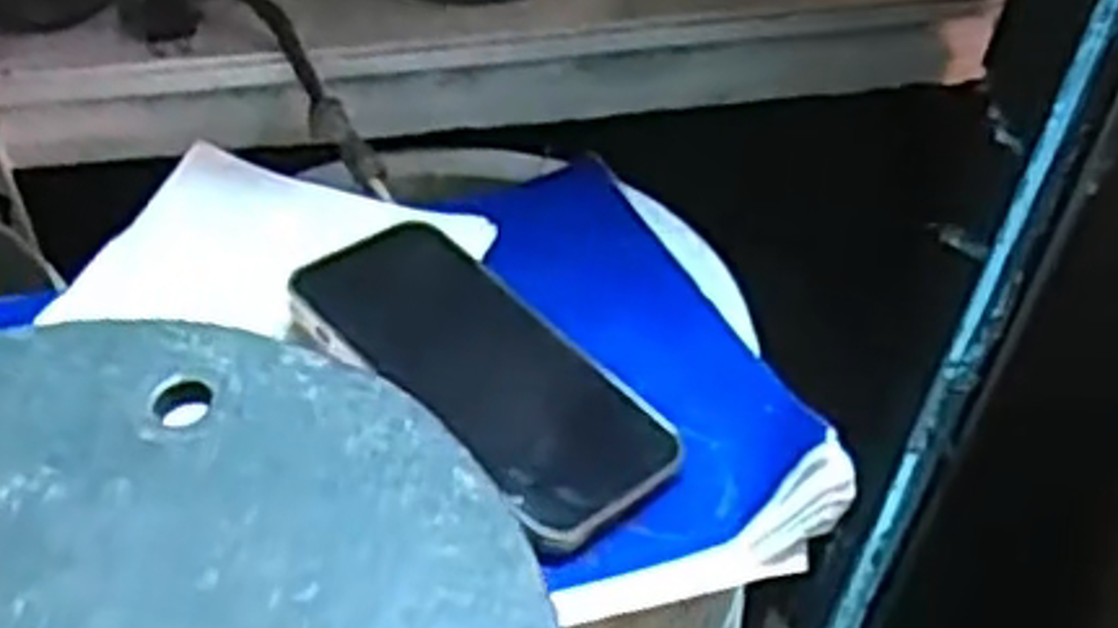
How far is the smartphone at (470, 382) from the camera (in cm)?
56.9
